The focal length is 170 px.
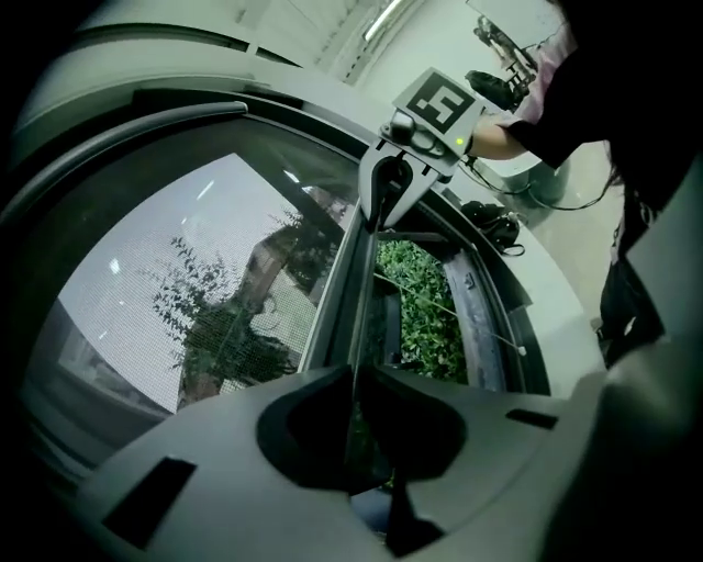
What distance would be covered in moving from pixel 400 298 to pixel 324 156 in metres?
0.55

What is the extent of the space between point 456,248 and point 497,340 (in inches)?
12.05

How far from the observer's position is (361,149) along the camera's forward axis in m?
0.35

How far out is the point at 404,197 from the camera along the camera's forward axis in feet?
0.61

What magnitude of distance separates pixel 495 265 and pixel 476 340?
410 millimetres

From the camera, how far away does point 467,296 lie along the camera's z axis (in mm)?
400

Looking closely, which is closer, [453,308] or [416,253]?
[453,308]

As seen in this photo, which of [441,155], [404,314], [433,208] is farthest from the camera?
[404,314]

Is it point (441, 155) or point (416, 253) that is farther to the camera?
point (416, 253)

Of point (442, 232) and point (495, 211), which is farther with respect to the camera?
point (495, 211)

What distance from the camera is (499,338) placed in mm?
278

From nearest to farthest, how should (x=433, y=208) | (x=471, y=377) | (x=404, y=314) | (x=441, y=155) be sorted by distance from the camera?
1. (x=441, y=155)
2. (x=471, y=377)
3. (x=433, y=208)
4. (x=404, y=314)

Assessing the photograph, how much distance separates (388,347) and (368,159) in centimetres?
52.2

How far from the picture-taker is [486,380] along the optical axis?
0.26 metres

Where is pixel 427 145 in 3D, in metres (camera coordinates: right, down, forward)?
(0.084, -0.158, 0.150)

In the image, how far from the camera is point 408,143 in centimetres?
15.8

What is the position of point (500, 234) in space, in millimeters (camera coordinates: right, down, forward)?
(936, -307, 844)

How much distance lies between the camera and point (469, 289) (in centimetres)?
39.9

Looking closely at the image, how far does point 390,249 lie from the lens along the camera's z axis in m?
1.08

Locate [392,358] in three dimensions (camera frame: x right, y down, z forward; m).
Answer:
(0.124, 0.249, 0.506)

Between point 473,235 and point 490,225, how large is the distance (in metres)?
0.63

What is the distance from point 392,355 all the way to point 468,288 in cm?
31.1

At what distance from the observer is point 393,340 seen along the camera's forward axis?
1.796 feet
